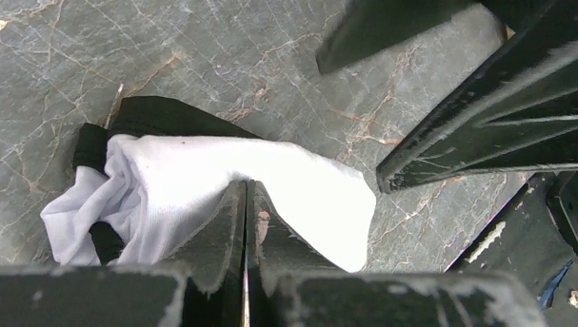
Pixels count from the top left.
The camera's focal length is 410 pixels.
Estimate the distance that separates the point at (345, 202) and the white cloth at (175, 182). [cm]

7

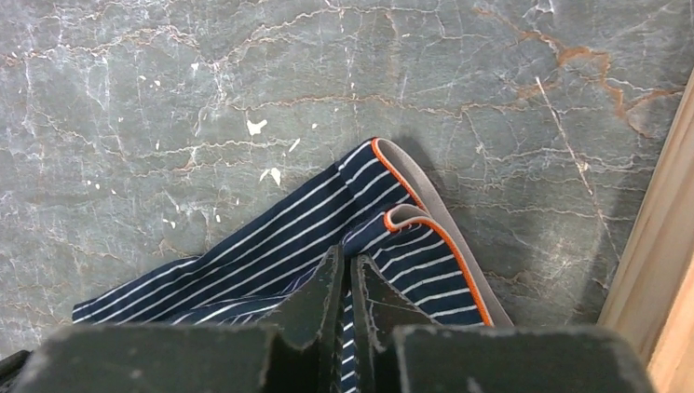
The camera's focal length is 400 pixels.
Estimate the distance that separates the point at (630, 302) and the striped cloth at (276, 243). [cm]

14

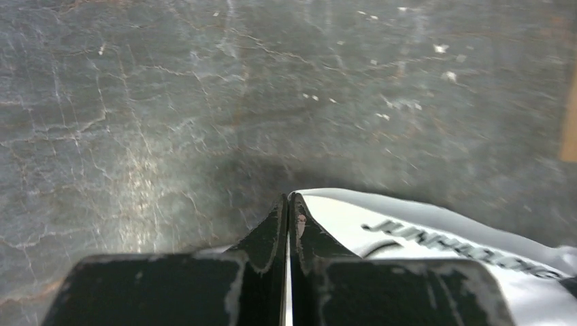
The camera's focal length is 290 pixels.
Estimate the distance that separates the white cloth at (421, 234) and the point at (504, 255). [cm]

9

